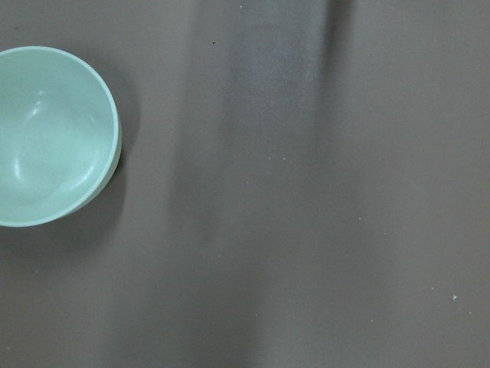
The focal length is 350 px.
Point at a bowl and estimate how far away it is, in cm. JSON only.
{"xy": [60, 126], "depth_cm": 31.1}
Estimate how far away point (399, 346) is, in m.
0.290
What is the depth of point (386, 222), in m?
0.303
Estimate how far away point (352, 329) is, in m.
0.292
